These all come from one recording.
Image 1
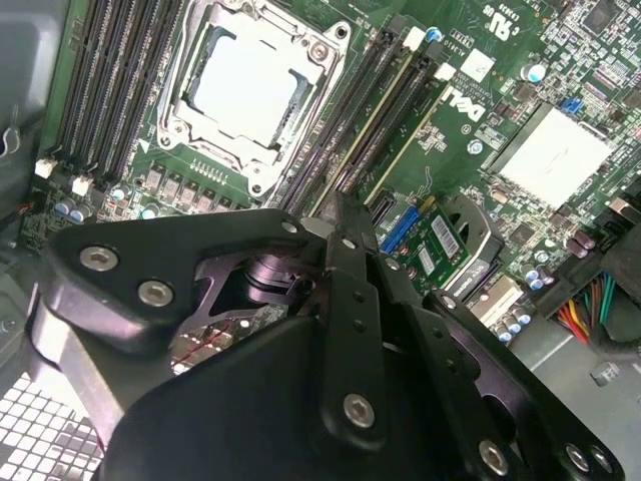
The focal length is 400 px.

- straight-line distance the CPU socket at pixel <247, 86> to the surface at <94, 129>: 0.090 m
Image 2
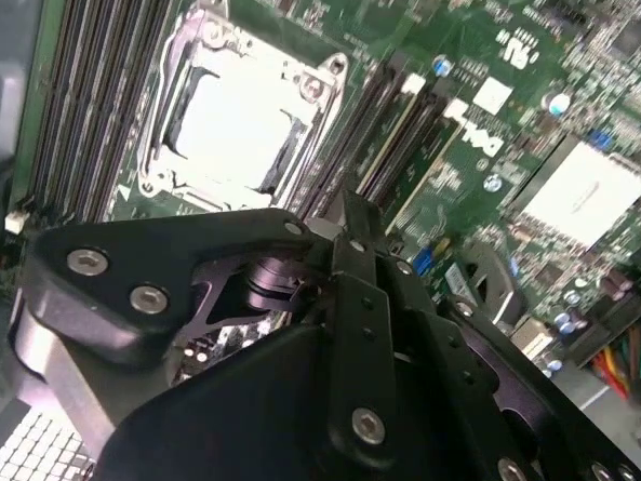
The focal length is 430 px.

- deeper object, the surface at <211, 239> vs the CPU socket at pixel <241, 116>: the CPU socket at pixel <241, 116>
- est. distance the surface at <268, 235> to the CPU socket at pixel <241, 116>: 0.096 m
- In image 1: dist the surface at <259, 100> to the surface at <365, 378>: 0.165 m
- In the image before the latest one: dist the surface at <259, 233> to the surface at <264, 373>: 0.046 m
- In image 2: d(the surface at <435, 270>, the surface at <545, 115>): 0.087 m
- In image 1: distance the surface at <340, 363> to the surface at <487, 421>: 0.031 m
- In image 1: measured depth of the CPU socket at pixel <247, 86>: 0.197 m
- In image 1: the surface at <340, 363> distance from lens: 0.073 m
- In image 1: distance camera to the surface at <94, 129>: 0.214 m
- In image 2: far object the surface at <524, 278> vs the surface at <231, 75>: the surface at <524, 278>
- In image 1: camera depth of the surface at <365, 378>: 0.072 m
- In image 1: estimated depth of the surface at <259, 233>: 0.110 m
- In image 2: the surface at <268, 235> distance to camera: 0.111 m
